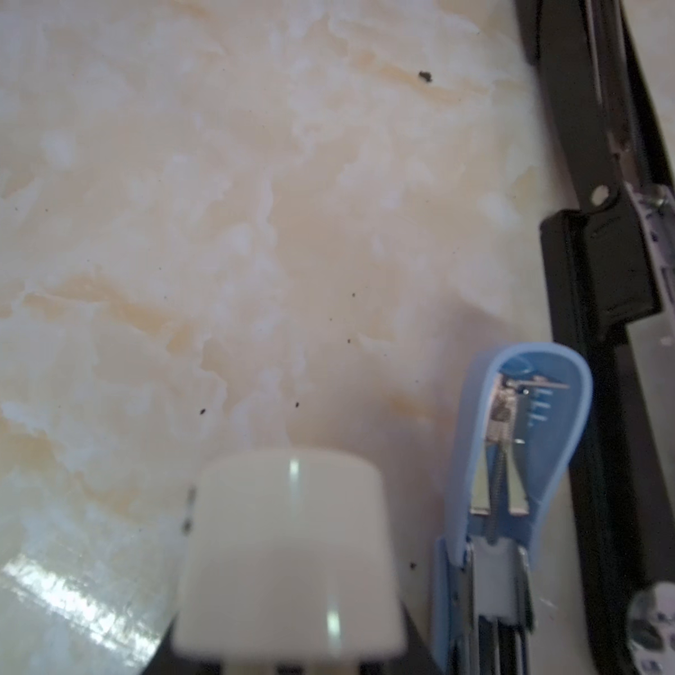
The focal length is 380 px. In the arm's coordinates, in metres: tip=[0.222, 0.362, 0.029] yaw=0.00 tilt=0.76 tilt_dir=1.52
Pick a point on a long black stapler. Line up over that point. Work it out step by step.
Long black stapler: at (627, 263)
Going straight down, the gripper lands at: (280, 536)
Offset right in the picture ≈ 0.111 m
Offset up in the picture ≈ 0.077 m
Picture right, in the arm's axes = (cos(yaw), sin(yaw)) = (cos(0.00), sin(0.00)) = (1.000, 0.000)
Picture up, in the arm's axes = (-sin(yaw), cos(yaw)) = (0.000, 1.000)
Move = offset right × picture right + offset up × picture up = 0.111 × (1.000, 0.000) + 0.077 × (0.000, 1.000) = (0.111, 0.077) m
Target = tip + move = (0.222, 0.362) + (0.111, 0.077) = (0.333, 0.439) m
Distance to move = √(0.111² + 0.077²) = 0.135 m
Lined up before moving (within 0.02 m)? 0.135 ≥ 0.02, so no
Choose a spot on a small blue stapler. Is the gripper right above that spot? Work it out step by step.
Small blue stapler: at (518, 422)
Going straight down, the gripper lands at: (280, 536)
Offset right in the picture ≈ 0.063 m
Offset up in the picture ≈ 0.030 m
Picture right, in the arm's axes = (cos(yaw), sin(yaw)) = (cos(0.00), sin(0.00)) = (1.000, 0.000)
Picture up, in the arm's axes = (-sin(yaw), cos(yaw)) = (0.000, 1.000)
Move = offset right × picture right + offset up × picture up = 0.063 × (1.000, 0.000) + 0.030 × (0.000, 1.000) = (0.063, 0.030) m
Target = tip + move = (0.222, 0.362) + (0.063, 0.030) = (0.285, 0.392) m
Distance to move = √(0.063² + 0.030²) = 0.070 m
Lined up (within 0.02 m)? 0.070 ≥ 0.02, so no
